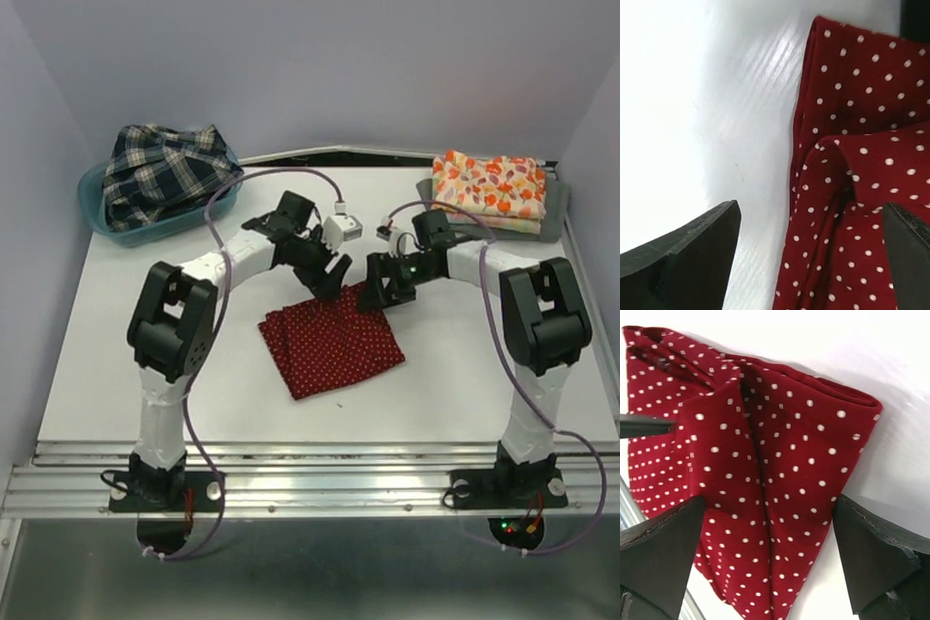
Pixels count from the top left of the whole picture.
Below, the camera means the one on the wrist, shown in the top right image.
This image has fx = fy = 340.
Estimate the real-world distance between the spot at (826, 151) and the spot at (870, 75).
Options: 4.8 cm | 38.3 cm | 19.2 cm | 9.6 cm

4.8 cm

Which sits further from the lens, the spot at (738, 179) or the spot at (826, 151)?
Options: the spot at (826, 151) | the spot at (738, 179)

the spot at (738, 179)

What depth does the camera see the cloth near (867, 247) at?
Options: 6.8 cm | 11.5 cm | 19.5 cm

19.5 cm

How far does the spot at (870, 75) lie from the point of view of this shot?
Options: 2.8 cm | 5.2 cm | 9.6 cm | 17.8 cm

17.8 cm

